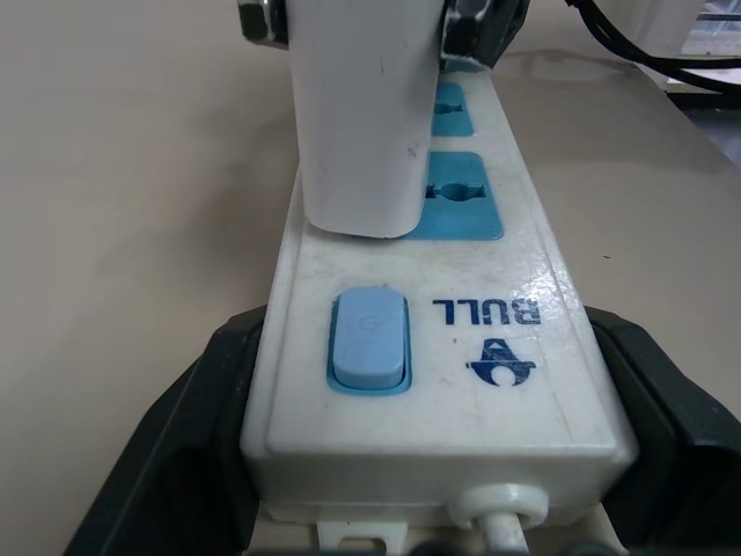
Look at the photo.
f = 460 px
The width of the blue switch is 1.3cm.
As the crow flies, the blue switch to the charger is 3.4cm.
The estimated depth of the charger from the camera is 7.0cm.
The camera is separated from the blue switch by 7.1cm.
